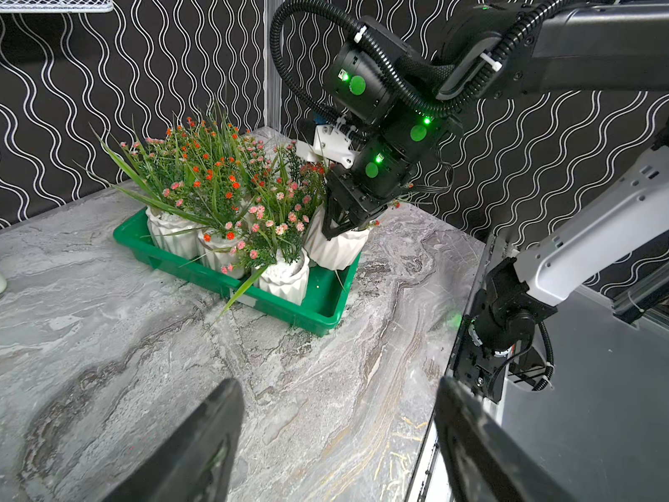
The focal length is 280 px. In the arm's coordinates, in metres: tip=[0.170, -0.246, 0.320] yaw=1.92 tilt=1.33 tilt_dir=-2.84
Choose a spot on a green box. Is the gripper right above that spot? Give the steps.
Green box: at (317, 316)
Going straight down, the gripper lands: below the picture
Gap right in the picture ~ 0.013 m
Gap up in the picture ~ 0.192 m
Picture right, in the arm's axes = (cos(yaw), sin(yaw)) = (cos(1.92), sin(1.92)) = (-0.342, 0.940)
Picture up, in the arm's axes = (-sin(yaw), cos(yaw)) = (-0.940, -0.342)
Move = gap right * picture right + gap up * picture up = 0.013 * (-0.342, 0.940) + 0.192 * (-0.940, -0.342) = (-0.185, -0.053) m
New position = tip + move = (0.170, -0.246) + (-0.185, -0.053) = (-0.015, -0.299) m
Length of the move = sqrt((-0.185)**2 + (-0.053)**2) = 0.192 m
Lined up (within 0.02 m)? 0.192 >= 0.02, so no
